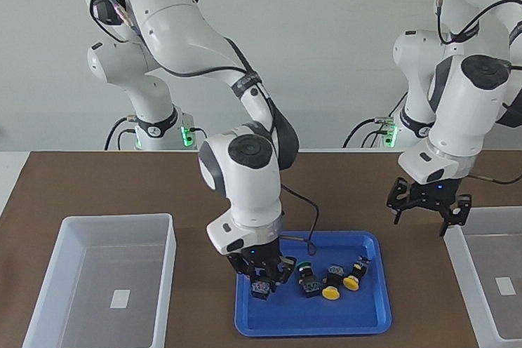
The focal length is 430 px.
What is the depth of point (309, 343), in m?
0.91
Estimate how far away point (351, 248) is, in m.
1.05
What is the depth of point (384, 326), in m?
0.91
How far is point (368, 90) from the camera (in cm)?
184.6
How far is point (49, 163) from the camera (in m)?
1.20
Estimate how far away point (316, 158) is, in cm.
124.1
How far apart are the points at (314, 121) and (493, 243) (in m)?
1.12
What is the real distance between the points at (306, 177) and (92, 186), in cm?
57.3
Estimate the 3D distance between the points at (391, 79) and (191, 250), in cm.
120.5
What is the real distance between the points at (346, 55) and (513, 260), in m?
1.07
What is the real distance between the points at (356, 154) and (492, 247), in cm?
44.8
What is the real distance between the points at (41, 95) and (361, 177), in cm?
142.4
